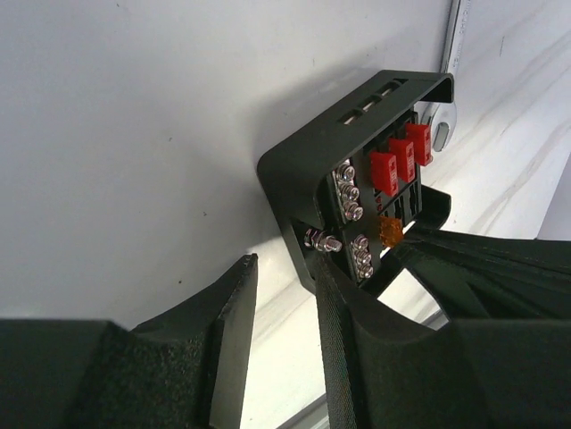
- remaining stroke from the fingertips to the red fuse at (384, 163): 2.2 cm.
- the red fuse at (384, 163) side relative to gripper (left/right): Right.
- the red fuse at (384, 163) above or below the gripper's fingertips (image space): Above.
